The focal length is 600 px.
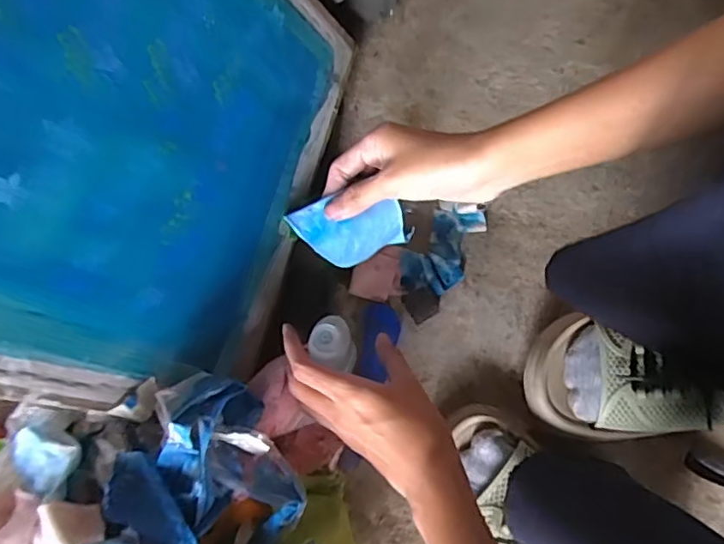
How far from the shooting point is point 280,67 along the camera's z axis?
47.6 centimetres

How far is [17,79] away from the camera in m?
0.324

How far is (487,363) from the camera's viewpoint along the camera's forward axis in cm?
51.5

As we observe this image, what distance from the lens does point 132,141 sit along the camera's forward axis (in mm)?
383

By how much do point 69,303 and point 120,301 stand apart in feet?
0.107

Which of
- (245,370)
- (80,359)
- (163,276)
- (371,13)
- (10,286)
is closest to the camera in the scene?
(10,286)

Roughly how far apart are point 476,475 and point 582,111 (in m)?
0.276

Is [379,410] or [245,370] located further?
[245,370]

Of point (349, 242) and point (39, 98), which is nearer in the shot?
point (39, 98)

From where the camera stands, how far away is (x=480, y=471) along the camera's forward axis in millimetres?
457

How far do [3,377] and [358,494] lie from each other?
28.3cm

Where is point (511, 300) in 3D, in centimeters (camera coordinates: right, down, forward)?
(13.1, 2.5, 52.6)

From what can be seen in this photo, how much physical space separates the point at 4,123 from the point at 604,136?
1.080 ft

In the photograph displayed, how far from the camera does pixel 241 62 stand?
0.445 metres

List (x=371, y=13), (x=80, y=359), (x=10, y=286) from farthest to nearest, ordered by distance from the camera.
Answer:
(x=371, y=13), (x=80, y=359), (x=10, y=286)

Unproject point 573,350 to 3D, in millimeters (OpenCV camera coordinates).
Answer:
(168, 62, 477)

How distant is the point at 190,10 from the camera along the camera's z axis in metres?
0.407

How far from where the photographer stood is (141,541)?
0.352 m

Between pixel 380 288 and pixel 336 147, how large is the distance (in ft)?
0.466

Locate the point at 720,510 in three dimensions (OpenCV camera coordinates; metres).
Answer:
(0.290, 0.193, 0.487)

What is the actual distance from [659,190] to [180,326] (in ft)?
1.391

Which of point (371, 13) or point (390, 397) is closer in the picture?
point (390, 397)

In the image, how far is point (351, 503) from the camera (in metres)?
0.498
